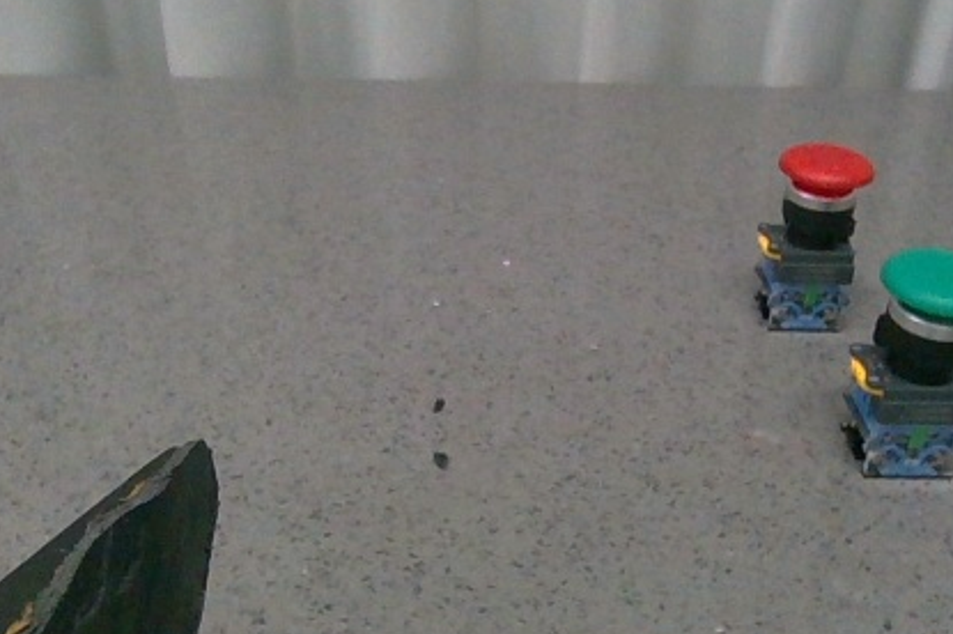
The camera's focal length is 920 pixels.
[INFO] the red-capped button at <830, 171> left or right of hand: Right.
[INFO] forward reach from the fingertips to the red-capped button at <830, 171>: 10.2 inches.
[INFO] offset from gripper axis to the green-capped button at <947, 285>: Right 5.4 inches, down 3.2 inches.
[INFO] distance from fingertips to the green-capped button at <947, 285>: 9.2 inches.
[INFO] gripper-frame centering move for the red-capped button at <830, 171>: Right 4.9 inches, down 3.1 inches.
